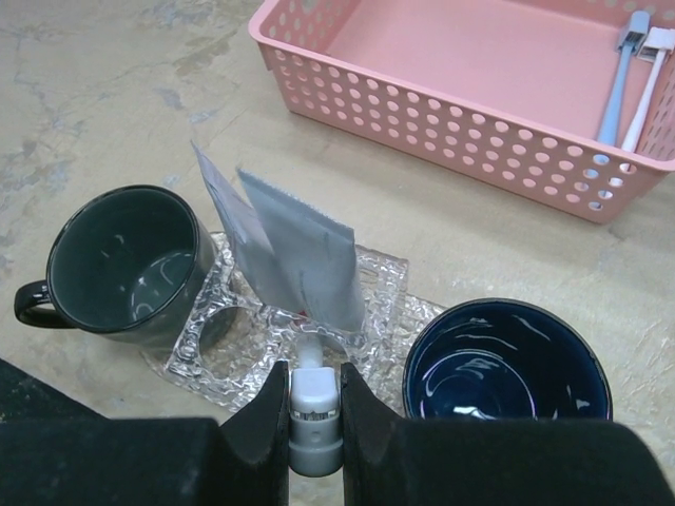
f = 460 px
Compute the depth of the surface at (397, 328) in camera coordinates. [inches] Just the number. 12.0
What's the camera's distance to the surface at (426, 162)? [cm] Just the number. 36.1
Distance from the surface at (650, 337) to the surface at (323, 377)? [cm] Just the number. 26.5
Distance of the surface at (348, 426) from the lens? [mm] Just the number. 91
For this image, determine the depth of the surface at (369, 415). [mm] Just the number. 94
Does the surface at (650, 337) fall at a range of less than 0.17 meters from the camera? Nope.
